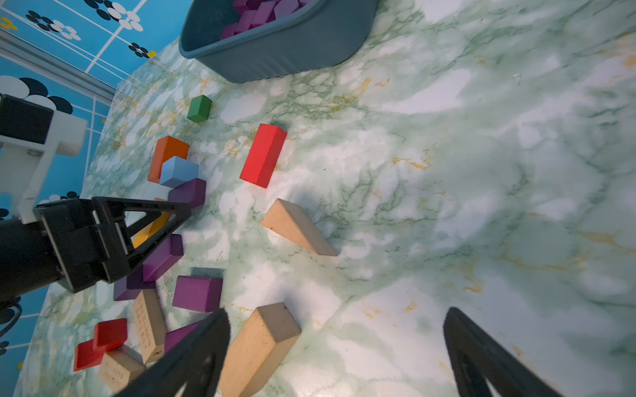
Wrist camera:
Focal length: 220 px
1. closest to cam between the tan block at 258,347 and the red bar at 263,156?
Measured from the camera, the closer of the tan block at 258,347 and the red bar at 263,156 is the tan block.
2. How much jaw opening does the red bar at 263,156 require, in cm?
A grasp on the red bar at 263,156 requires a jaw opening of about 3.0 cm.
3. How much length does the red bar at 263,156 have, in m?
End to end, the red bar at 263,156 spans about 0.059 m.
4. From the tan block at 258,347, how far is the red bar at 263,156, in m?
The distance separating the tan block at 258,347 and the red bar at 263,156 is roughly 0.152 m.
